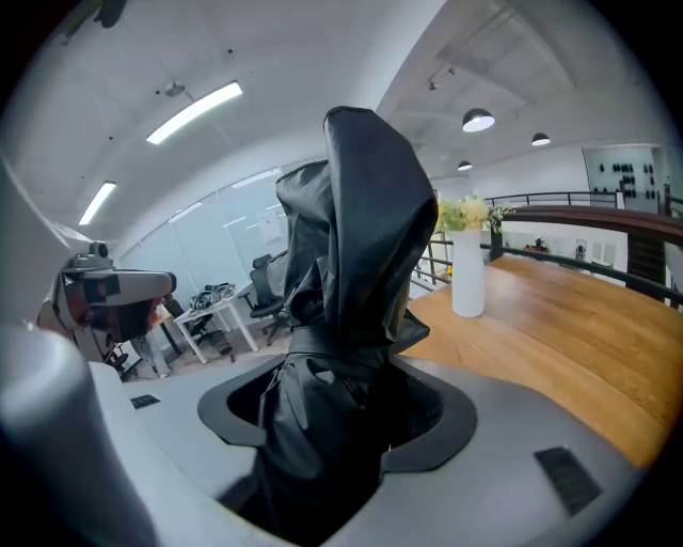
distance camera the spot at pixel column 252, row 307
Answer in feet. No need to be exact. 6 feet
distance camera the spot at pixel column 238, row 197
Answer in feet. No need to be exact. 7 feet
Guess how far the spot at pixel column 318, row 146 is from the lens. Answer in feet. No need to be exact. 7 feet
